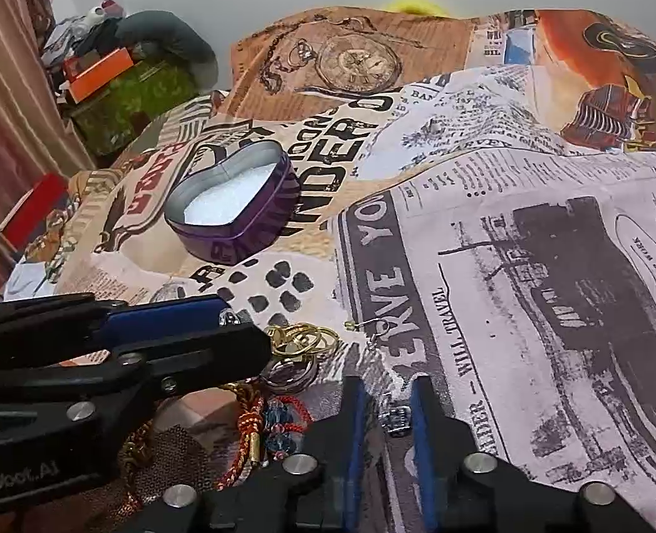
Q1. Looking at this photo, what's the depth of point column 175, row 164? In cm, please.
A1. around 36.1 cm

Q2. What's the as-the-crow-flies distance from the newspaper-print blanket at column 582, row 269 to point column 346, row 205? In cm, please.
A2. around 15.3 cm

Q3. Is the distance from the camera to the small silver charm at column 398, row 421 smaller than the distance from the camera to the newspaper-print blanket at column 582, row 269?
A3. yes

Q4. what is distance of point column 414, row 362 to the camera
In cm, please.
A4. around 12.8 cm

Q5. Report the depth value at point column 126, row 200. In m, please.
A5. around 0.361 m

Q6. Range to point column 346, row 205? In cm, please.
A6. around 25.5 cm

